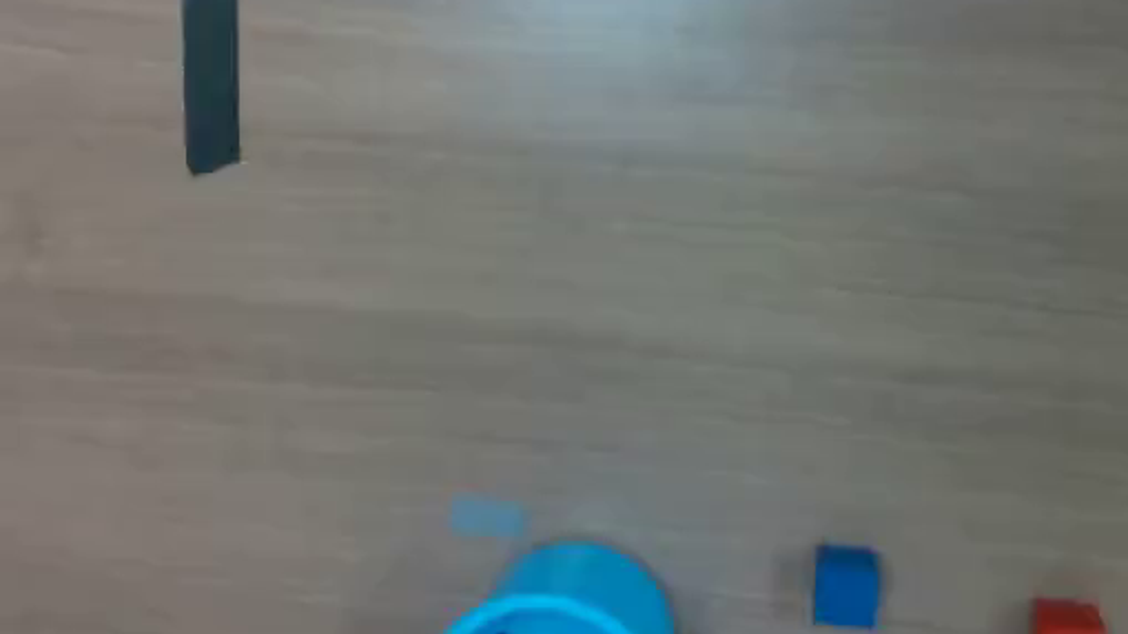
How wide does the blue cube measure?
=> 1.0 inches
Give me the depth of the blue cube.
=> 21.9 inches
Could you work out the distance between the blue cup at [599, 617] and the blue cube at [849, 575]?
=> 4.2 inches
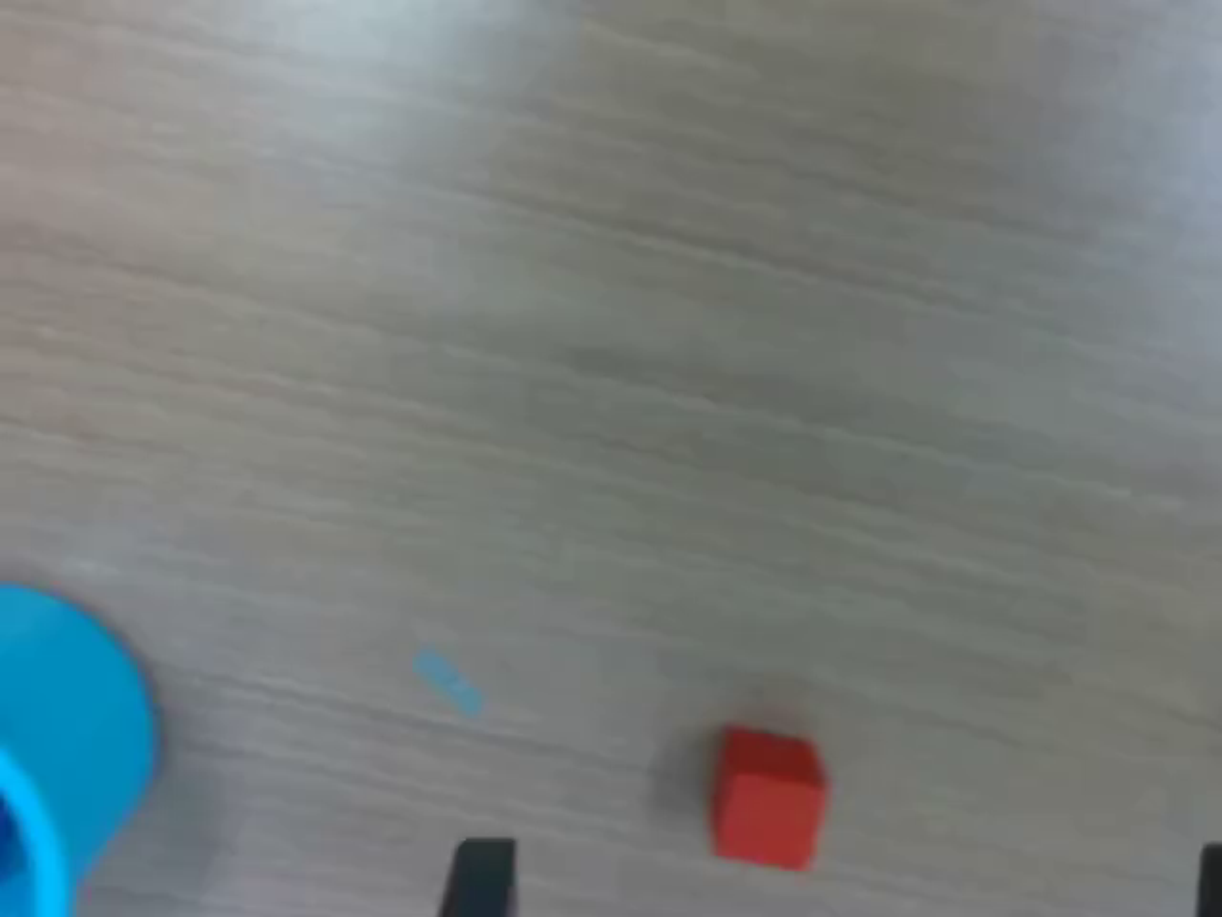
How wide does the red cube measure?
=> 1.1 inches
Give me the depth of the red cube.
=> 11.9 inches
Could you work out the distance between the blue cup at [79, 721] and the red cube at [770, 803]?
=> 6.7 inches
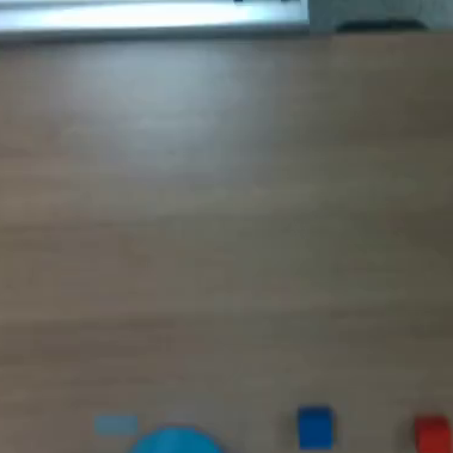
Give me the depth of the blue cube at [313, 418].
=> 22.2 inches
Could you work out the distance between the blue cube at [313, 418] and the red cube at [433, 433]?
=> 3.7 inches
